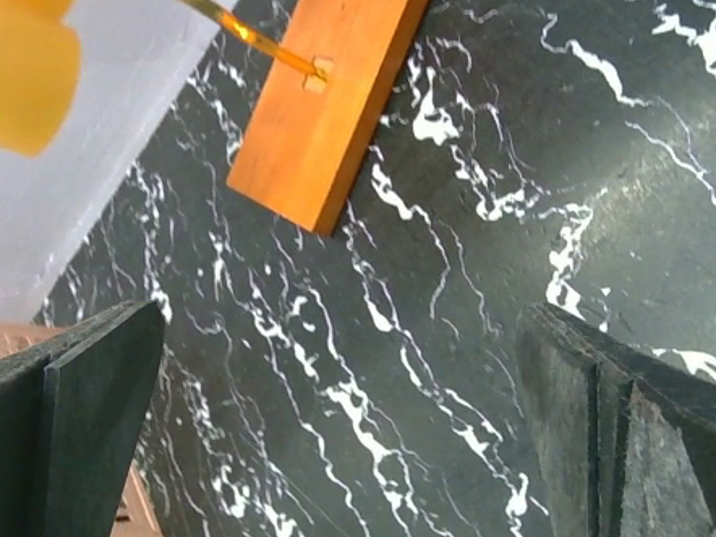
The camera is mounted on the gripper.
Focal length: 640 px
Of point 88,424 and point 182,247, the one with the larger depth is point 182,247.
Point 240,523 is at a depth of 47 centimeters.
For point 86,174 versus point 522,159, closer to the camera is point 522,159.
